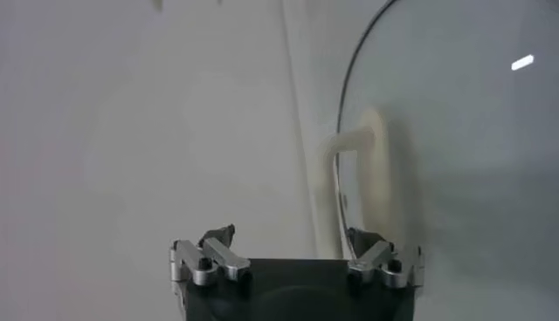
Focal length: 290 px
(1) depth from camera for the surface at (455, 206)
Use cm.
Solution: Approximately 18.1 cm.
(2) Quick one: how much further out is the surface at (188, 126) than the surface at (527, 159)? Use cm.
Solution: Approximately 40.0 cm.
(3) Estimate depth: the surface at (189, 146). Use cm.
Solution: Approximately 53.1 cm.
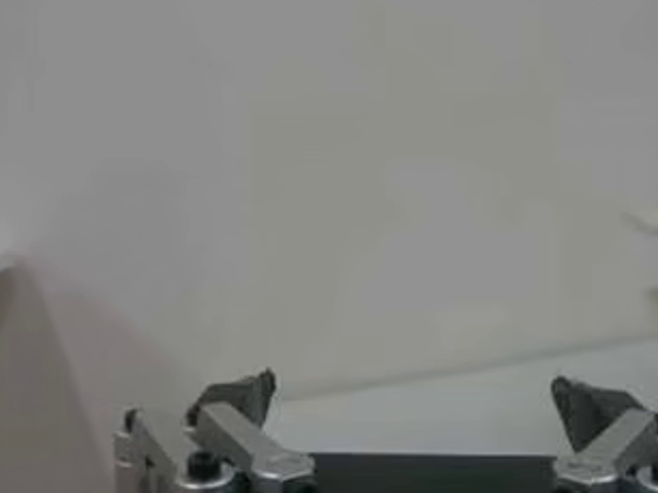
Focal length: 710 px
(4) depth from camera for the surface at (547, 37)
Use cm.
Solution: Approximately 68.0 cm.
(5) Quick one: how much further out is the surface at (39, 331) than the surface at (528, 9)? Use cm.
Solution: Approximately 11.9 cm.
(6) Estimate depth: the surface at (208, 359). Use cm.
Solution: Approximately 78.1 cm.
